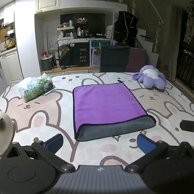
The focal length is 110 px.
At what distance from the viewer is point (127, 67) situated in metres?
2.052

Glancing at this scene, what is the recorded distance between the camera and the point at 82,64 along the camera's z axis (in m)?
2.241

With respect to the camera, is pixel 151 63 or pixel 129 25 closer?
pixel 129 25

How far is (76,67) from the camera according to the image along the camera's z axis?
87.73 inches

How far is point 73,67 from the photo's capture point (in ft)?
7.371

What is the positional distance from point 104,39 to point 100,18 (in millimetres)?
606

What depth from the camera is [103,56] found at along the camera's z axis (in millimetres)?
1275

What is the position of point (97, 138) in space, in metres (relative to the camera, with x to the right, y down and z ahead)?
(0.001, 0.131, 0.337)

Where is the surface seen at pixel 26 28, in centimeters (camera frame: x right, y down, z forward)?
(-129.5, -131.3, 147.9)

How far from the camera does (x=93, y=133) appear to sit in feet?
1.107

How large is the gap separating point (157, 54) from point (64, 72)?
7.045 feet

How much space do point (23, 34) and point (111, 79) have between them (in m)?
2.036

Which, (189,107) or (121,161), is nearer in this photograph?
(121,161)

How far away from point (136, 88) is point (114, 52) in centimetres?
83.9

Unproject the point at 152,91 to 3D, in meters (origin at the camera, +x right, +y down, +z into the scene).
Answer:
(0.320, -0.038, 0.591)

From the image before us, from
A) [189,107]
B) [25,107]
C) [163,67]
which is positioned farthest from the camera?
[163,67]

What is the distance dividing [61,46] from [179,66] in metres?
3.040

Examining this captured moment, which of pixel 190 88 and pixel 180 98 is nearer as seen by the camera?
pixel 180 98

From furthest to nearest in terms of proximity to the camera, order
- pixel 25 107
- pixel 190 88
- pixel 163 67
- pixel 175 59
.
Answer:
pixel 163 67, pixel 175 59, pixel 190 88, pixel 25 107

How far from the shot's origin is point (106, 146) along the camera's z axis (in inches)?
12.27

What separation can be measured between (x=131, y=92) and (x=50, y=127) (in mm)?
427

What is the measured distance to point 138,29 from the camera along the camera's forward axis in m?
1.836

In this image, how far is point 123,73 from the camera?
76.8 centimetres
